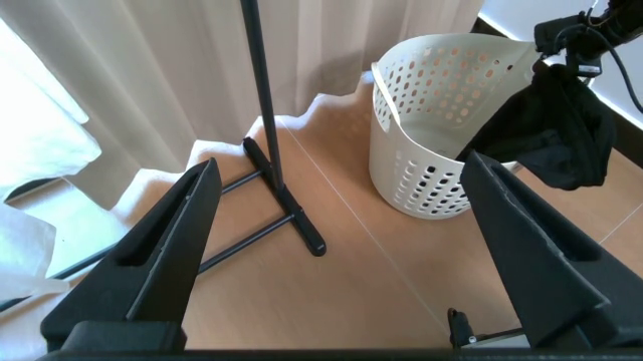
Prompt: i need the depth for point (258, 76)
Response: 53.9 centimeters

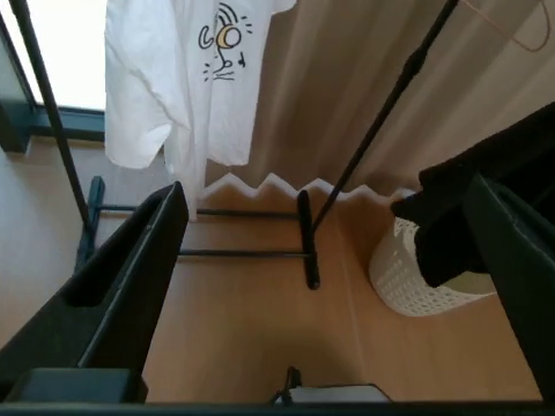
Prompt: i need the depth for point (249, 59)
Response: 82.8 centimeters

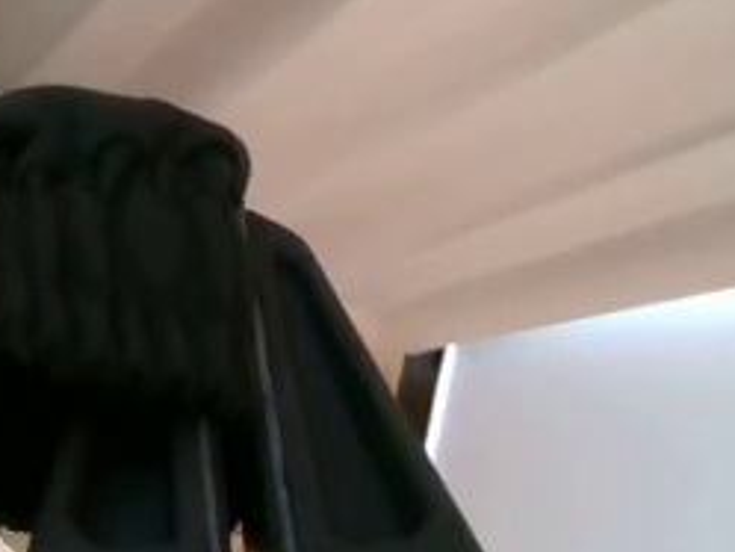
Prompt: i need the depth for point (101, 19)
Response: 99.7 centimeters

